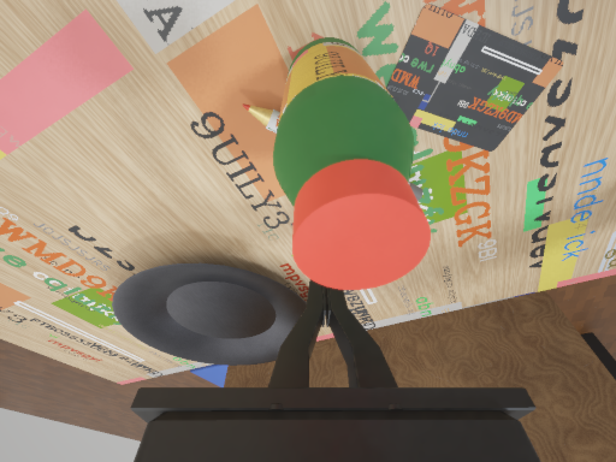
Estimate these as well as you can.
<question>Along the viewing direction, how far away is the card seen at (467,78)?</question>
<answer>151 millimeters</answer>
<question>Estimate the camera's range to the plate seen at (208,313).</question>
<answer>307 millimeters</answer>
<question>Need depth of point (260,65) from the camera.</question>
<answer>147 millimeters</answer>
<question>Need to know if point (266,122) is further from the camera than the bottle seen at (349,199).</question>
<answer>Yes</answer>
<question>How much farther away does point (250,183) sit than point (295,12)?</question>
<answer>65 millimeters</answer>
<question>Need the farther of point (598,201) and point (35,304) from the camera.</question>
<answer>Point (35,304)</answer>
